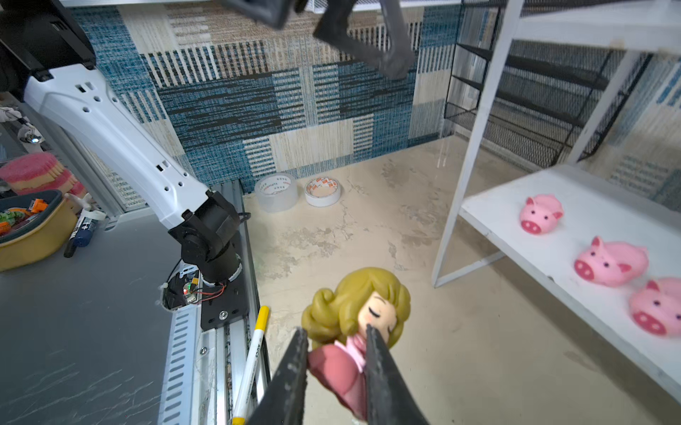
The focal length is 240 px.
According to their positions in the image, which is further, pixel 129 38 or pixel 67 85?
pixel 129 38

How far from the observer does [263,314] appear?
1.218 ft

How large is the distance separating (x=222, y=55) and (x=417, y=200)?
0.54m

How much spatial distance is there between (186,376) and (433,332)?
347mm

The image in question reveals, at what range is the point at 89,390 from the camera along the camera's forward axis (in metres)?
0.32

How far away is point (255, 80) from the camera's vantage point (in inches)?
22.80

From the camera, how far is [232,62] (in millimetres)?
544

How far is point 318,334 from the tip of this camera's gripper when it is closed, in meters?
0.007

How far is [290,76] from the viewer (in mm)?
602

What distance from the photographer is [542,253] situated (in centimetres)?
23.3

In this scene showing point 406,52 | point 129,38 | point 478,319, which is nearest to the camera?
point 406,52

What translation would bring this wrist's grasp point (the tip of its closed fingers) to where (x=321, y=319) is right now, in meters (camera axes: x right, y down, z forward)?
(-0.005, -0.009, 0.001)

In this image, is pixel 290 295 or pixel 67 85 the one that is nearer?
pixel 67 85

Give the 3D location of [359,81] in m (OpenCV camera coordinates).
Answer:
(0.064, -0.336, 0.670)

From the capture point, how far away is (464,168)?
0.863 feet

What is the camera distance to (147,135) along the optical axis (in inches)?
12.22

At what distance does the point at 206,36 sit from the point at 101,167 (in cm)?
37.1

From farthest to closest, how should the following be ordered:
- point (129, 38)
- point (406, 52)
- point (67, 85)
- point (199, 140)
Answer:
point (199, 140), point (129, 38), point (67, 85), point (406, 52)

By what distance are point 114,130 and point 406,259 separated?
17.97 inches

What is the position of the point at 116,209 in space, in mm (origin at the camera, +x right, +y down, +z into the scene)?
(-554, 0, 601)

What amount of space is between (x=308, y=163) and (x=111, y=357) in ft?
1.89

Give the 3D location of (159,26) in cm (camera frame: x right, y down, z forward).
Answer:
(-34.8, -33.8, 47.0)

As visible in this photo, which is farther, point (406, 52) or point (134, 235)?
point (134, 235)

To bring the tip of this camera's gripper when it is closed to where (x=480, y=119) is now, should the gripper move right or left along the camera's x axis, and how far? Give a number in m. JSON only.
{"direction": "right", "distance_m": 0.139}

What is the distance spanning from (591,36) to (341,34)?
155 millimetres

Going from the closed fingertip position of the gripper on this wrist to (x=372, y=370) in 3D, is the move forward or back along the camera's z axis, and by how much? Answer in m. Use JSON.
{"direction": "back", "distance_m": 0.019}

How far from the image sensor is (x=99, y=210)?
597 mm
